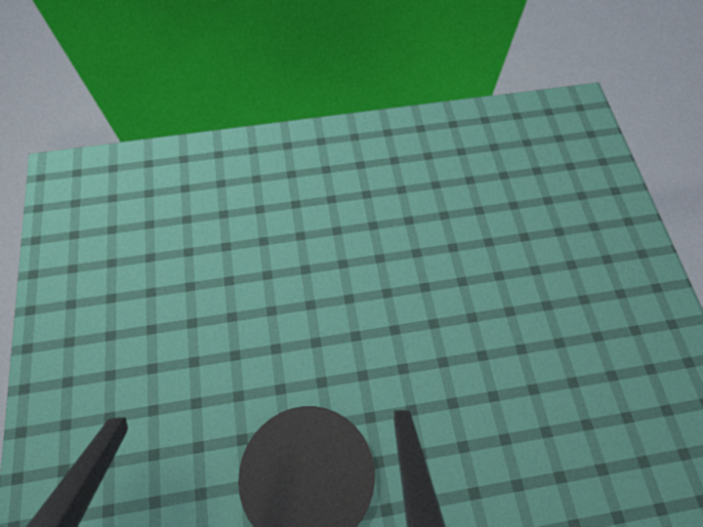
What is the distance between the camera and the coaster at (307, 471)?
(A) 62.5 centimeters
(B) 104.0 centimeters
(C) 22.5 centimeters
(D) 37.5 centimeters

(D) 37.5 centimeters

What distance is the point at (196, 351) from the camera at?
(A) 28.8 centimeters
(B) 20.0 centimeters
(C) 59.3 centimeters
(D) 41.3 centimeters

(D) 41.3 centimeters

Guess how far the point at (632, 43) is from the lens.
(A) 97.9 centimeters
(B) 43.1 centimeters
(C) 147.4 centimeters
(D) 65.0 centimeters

(C) 147.4 centimeters

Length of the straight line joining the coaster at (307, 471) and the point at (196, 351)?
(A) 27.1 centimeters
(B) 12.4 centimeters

(B) 12.4 centimeters

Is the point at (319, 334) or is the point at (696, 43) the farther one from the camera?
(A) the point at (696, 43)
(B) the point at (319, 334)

(A) the point at (696, 43)

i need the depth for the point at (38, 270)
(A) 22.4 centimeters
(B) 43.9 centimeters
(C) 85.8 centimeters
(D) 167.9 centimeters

(B) 43.9 centimeters

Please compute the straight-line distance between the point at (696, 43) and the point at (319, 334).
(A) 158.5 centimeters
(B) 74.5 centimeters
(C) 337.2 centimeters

(A) 158.5 centimeters

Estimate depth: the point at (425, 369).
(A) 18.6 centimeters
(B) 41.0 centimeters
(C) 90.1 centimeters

(B) 41.0 centimeters

